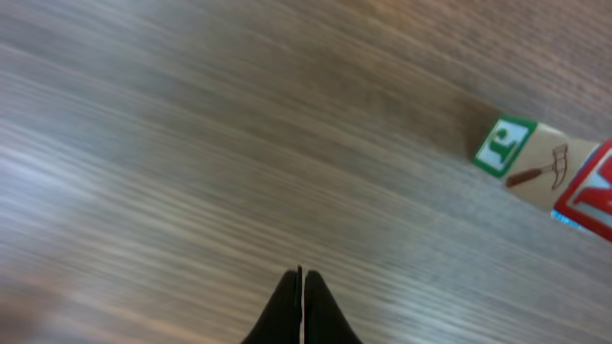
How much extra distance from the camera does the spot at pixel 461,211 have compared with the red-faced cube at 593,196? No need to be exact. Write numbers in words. eighty-three millimetres
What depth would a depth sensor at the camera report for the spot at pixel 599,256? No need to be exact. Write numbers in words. one hundred ninety-four millimetres
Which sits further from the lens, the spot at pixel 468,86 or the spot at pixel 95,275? the spot at pixel 95,275
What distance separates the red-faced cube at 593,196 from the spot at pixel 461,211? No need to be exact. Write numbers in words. eighty-four millimetres
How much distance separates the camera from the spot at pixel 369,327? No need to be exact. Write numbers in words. two hundred fourteen millimetres
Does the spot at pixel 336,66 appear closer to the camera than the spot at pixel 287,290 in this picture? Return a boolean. false
